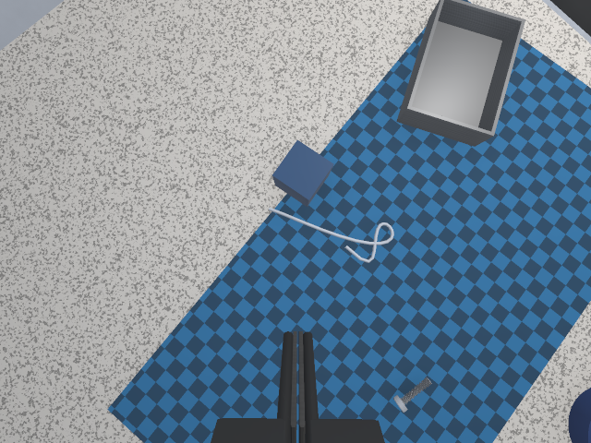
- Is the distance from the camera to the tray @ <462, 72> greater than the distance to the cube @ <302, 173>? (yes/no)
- Yes
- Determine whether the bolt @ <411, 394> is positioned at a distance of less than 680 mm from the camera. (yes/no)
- Yes
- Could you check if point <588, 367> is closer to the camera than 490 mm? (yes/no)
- Yes
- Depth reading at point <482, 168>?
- 311 mm
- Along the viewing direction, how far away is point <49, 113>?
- 319 mm
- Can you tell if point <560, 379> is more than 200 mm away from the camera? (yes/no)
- Yes
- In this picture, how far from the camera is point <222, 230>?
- 306 mm
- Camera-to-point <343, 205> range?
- 306 mm
